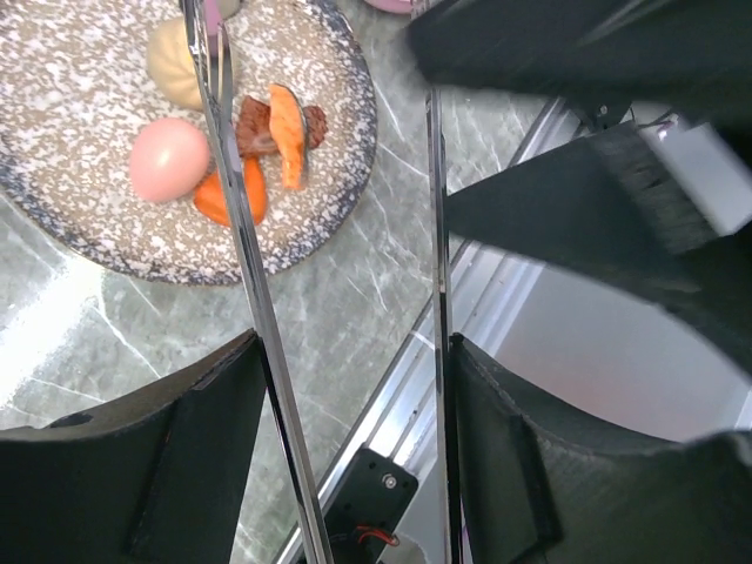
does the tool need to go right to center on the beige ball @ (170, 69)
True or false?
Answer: False
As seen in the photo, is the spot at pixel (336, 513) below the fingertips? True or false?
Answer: True
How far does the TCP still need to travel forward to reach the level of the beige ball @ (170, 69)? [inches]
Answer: Approx. 8.6 in
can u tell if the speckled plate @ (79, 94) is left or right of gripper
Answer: Left
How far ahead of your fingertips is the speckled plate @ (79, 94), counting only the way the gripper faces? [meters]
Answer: Approx. 0.213 m
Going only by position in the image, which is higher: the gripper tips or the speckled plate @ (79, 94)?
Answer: The speckled plate @ (79, 94)
